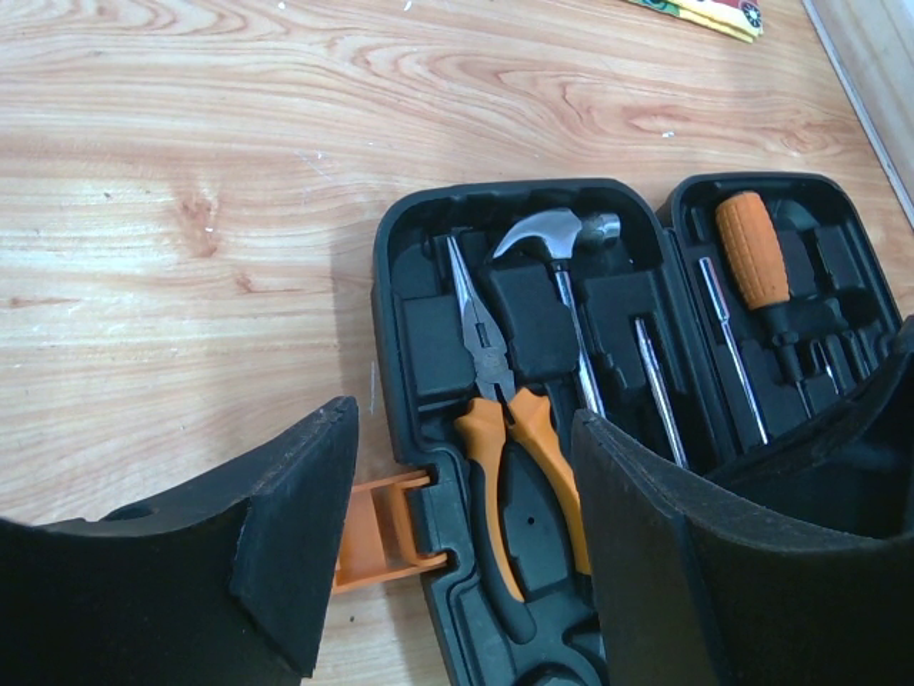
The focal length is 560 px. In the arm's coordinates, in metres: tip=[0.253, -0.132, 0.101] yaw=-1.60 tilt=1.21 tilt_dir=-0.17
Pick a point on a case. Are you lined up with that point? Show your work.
Case: pixel (496, 639)
Where the gripper would land if it went straight down: (409, 444)
Gap right in the image ≈ 0.039 m
Gap up in the image ≈ -0.067 m
Image right, in the arm's axes = (cos(yaw), sin(yaw)) = (cos(-1.60), sin(-1.60)) = (-0.029, -1.000)
Image up, in the arm's axes = (-sin(yaw), cos(yaw)) = (1.000, -0.029)
Move = gap right · image right + gap up · image up = 0.039 · (-0.029, -1.000) + (-0.067) · (1.000, -0.029) = (-0.068, -0.037) m
New position = tip + move = (0.253, -0.132) + (-0.068, -0.037) = (0.185, -0.169) m
Distance to move = √((-0.068)² + (-0.037)²) = 0.077 m
Lined up (within 0.02 m)? 0.077 ≥ 0.02, so no
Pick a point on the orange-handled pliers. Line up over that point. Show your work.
Orange-handled pliers: pixel (524, 410)
Where the gripper would land if it went straight down: (409, 444)
Gap right in the image ≈ 0.049 m
Gap up in the image ≈ 0.017 m
Image right, in the arm's axes = (cos(yaw), sin(yaw)) = (cos(-1.60), sin(-1.60)) = (-0.029, -1.000)
Image up, in the arm's axes = (-sin(yaw), cos(yaw)) = (1.000, -0.029)
Move = gap right · image right + gap up · image up = 0.049 · (-0.029, -1.000) + 0.017 · (1.000, -0.029) = (0.016, -0.049) m
New position = tip + move = (0.253, -0.132) + (0.016, -0.049) = (0.269, -0.181) m
Distance to move = √(0.016² + (-0.049)²) = 0.052 m
Already lined up (within 0.02 m)? 0.052 ≥ 0.02, so no
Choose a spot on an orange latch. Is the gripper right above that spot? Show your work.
Orange latch: pixel (379, 553)
Where the gripper would land if it went straight down: (409, 444)
Gap right in the image ≈ -0.003 m
Gap up in the image ≈ -0.038 m
Image right, in the arm's axes = (cos(yaw), sin(yaw)) = (cos(-1.60), sin(-1.60)) = (-0.029, -1.000)
Image up, in the arm's axes = (-sin(yaw), cos(yaw)) = (1.000, -0.029)
Move = gap right · image right + gap up · image up = -0.003 · (-0.029, -1.000) + (-0.038) · (1.000, -0.029) = (-0.038, 0.004) m
New position = tip + move = (0.253, -0.132) + (-0.038, 0.004) = (0.215, -0.128) m
Distance to move = √((-0.038)² + 0.004²) = 0.038 m
Lined up (within 0.02 m)? 0.038 ≥ 0.02, so no
